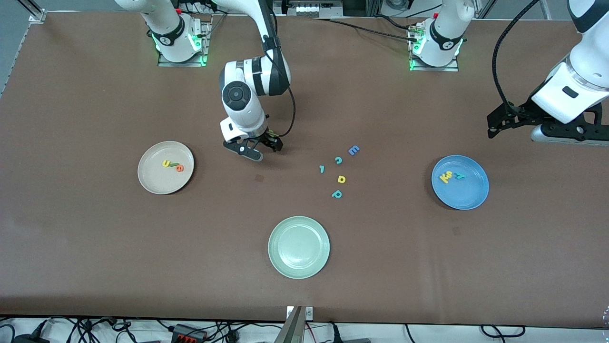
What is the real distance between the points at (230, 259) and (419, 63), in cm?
105.8
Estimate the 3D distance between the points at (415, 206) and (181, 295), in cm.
82.2
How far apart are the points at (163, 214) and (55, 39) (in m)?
0.93
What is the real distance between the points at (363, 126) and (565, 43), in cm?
95.2
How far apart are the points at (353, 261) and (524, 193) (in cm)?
65.7
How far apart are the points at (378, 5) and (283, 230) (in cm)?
177.1
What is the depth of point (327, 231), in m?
1.04
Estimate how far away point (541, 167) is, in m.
1.12
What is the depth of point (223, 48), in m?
1.29
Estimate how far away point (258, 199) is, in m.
1.08
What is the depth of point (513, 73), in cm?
124.9
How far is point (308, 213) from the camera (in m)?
1.07
